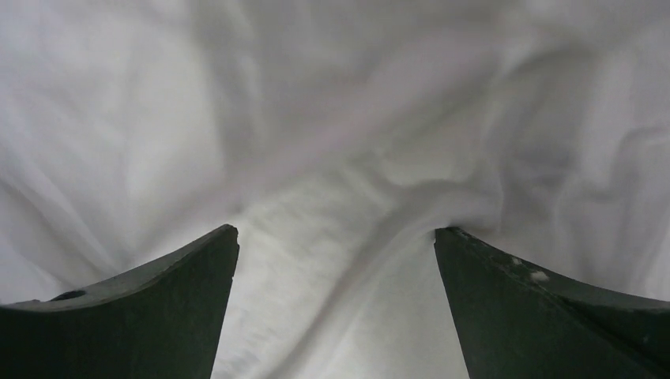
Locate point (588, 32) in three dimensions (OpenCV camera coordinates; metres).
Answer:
(0.074, -0.047, 0.100)

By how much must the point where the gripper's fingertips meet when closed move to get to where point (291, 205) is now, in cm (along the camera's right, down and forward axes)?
(-2.4, -0.9, 2.9)

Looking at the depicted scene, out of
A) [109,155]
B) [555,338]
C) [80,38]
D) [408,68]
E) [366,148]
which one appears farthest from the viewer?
[109,155]

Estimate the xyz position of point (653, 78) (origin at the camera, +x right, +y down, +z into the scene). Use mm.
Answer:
(93, -33, 99)

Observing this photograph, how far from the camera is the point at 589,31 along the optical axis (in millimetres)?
100

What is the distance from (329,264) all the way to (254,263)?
2.15 inches

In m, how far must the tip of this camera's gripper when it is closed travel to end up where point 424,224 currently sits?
0.04

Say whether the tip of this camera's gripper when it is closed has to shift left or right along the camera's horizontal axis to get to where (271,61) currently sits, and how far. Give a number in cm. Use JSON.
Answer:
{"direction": "left", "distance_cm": 2.8}

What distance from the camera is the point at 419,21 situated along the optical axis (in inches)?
4.58

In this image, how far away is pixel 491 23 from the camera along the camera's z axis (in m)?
0.11

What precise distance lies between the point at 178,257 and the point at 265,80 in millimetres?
87

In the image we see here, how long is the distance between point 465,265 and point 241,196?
0.412 ft

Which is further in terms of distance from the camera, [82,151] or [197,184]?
[82,151]

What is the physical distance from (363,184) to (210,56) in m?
0.09

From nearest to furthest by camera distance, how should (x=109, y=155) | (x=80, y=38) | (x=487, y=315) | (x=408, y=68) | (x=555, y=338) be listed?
(x=555, y=338), (x=487, y=315), (x=408, y=68), (x=80, y=38), (x=109, y=155)

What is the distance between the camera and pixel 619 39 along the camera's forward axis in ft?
0.32

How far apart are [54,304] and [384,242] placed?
12.8 cm

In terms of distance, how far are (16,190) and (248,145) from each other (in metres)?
0.29

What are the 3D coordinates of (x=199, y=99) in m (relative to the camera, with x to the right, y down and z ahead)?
(-0.070, -0.046, 0.171)

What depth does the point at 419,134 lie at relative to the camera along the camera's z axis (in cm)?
13.4

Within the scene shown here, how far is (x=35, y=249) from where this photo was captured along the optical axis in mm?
358

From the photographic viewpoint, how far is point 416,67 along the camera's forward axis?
12.3 cm

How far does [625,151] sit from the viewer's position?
11.0 cm

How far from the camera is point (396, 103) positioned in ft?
0.43

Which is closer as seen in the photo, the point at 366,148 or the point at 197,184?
the point at 366,148

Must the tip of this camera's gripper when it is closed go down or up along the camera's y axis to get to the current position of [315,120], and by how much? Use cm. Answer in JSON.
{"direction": "up", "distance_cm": 4.8}
